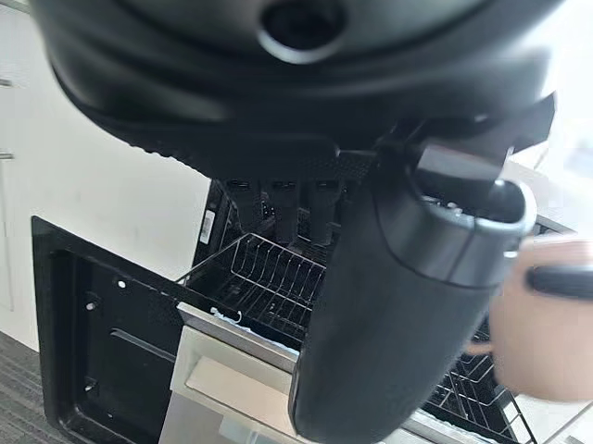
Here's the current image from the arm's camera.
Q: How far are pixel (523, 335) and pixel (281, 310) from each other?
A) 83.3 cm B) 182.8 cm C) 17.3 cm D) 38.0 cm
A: D) 38.0 cm
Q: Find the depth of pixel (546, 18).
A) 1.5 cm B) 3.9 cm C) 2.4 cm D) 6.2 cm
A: B) 3.9 cm
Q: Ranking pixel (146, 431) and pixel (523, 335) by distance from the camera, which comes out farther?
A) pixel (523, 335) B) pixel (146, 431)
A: B) pixel (146, 431)
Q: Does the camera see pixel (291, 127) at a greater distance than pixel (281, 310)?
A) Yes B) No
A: B) No
